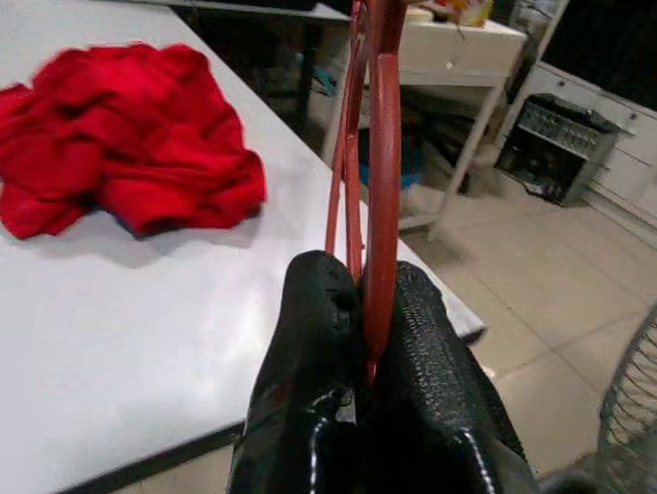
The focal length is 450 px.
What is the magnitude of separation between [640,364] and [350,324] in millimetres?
387

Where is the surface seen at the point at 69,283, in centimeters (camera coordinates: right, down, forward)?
(-13.7, 2.0, 23.7)

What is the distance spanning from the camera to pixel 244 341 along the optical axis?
236 mm

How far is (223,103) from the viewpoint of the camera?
33.0 cm

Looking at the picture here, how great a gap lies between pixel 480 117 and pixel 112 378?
1288 millimetres

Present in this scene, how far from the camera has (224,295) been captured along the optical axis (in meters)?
0.256

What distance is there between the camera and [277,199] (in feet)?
1.132

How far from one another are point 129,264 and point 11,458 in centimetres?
11.2

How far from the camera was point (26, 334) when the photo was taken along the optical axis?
0.210 m

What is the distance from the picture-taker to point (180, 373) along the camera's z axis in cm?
21.3

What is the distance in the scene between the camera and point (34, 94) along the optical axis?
27.3cm

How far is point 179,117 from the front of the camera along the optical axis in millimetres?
298

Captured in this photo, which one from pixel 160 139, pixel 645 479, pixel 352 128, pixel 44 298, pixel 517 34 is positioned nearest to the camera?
pixel 352 128

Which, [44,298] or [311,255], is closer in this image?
[311,255]

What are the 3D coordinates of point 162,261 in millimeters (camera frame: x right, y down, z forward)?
(-98, 9, 266)

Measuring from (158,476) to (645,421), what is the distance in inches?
13.07

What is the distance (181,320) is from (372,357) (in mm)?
190

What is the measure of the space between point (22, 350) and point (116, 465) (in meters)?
0.074

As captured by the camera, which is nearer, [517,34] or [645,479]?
[645,479]

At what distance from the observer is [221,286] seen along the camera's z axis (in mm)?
261

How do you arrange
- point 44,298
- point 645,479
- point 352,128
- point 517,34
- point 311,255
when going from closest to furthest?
point 311,255 → point 352,128 → point 44,298 → point 645,479 → point 517,34

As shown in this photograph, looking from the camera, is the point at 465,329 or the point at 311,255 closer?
the point at 311,255

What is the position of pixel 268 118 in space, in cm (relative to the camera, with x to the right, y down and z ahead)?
(-6.2, -13.1, 45.9)
